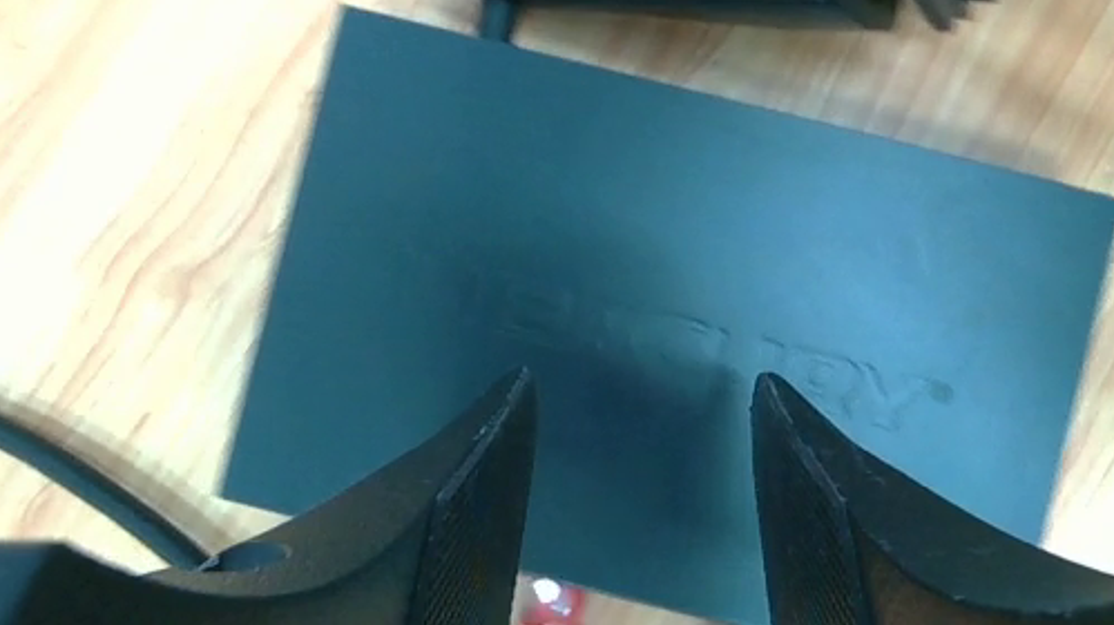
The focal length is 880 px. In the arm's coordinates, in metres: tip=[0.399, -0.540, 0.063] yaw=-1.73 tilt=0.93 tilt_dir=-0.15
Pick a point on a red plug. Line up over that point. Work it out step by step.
Red plug: pixel (552, 623)
Spot straight below the gripper: (644, 392)
Error right in the image: about -0.019 m
Error up in the image: about -0.049 m
Image right, in the arm's axes = (cos(yaw), sin(yaw)) = (cos(-1.73), sin(-1.73)) = (-0.159, -0.987)
Image up, in the arm's axes = (-sin(yaw), cos(yaw)) = (0.987, -0.159)
Move = error right * image right + error up * image up = -0.019 * (-0.159, -0.987) + (-0.049) * (0.987, -0.159) = (-0.045, 0.027) m
Target = tip + move = (0.399, -0.540) + (-0.045, 0.027) = (0.354, -0.513) m
Length of the move = sqrt((-0.045)^2 + 0.027^2) = 0.052 m
Lined up before the move (within 0.02 m)? 0.052 >= 0.02, so no
